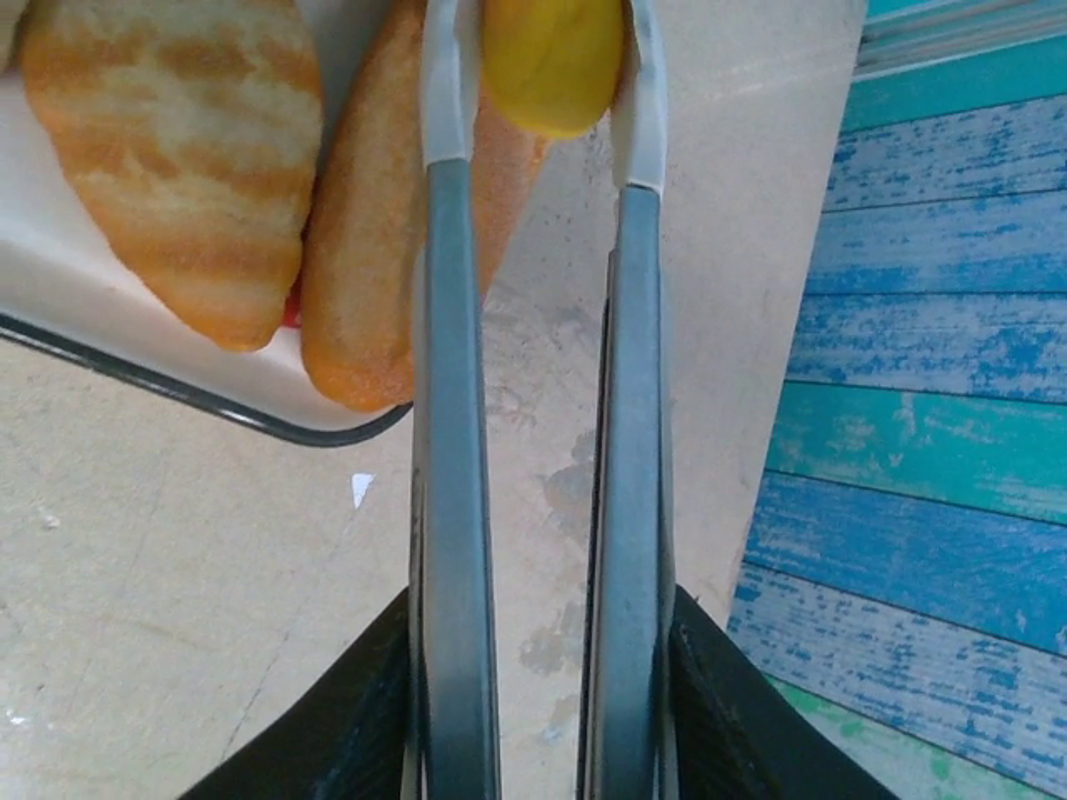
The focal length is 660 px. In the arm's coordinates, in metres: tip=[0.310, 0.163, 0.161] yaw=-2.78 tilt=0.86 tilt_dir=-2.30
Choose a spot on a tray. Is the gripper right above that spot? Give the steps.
Tray: at (167, 397)
Where the gripper would land: (190, 459)
Error right in the image ≈ -0.009 m
Error up in the image ≈ 0.022 m
Image right, in the arm's axes = (cos(yaw), sin(yaw)) = (cos(-2.78), sin(-2.78)) = (-0.935, -0.354)
Image up, in the arm's axes = (-sin(yaw), cos(yaw)) = (0.354, -0.935)
Move = error right * image right + error up * image up = -0.009 * (-0.935, -0.354) + 0.022 * (0.354, -0.935) = (0.016, -0.017) m
Target = tip + move = (0.310, 0.163) + (0.016, -0.017) = (0.326, 0.146) m
Distance to move = sqrt(0.016^2 + (-0.017)^2) = 0.023 m
Lined up (within 0.02 m)? 0.023 >= 0.02, so no
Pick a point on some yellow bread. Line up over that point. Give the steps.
Yellow bread: at (551, 59)
Where the gripper would land: (190, 459)
Error right in the image ≈ 0.021 m
Error up in the image ≈ 0.087 m
Image right, in the arm's axes = (cos(yaw), sin(yaw)) = (cos(-2.78), sin(-2.78)) = (-0.935, -0.354)
Image up, in the arm's axes = (-sin(yaw), cos(yaw)) = (0.354, -0.935)
Move = error right * image right + error up * image up = 0.021 * (-0.935, -0.354) + 0.087 * (0.354, -0.935) = (0.011, -0.089) m
Target = tip + move = (0.310, 0.163) + (0.011, -0.089) = (0.321, 0.074) m
Distance to move = sqrt(0.011^2 + (-0.089)^2) = 0.090 m
Lined up to begin with (within 0.02 m)? 0.090 >= 0.02, so no
